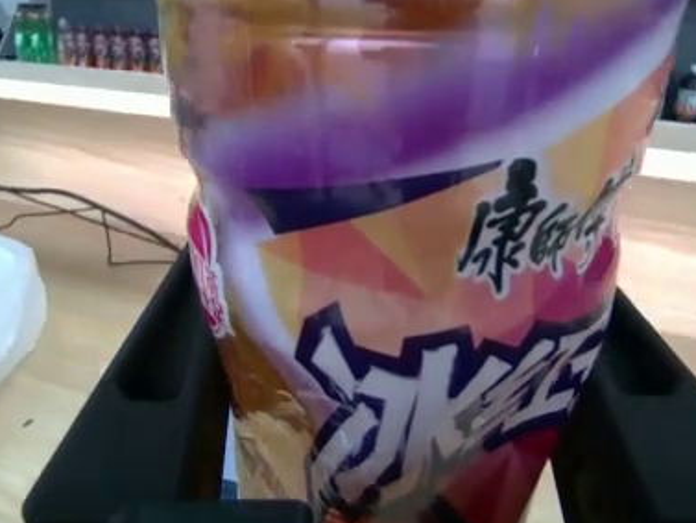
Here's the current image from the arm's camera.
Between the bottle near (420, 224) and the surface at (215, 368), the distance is 41 mm.
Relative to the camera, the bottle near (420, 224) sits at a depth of 64 mm.
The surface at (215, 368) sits 87 mm from the camera.
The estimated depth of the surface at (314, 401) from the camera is 78 mm.
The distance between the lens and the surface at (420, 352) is 71 mm.
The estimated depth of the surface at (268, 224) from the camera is 67 mm.
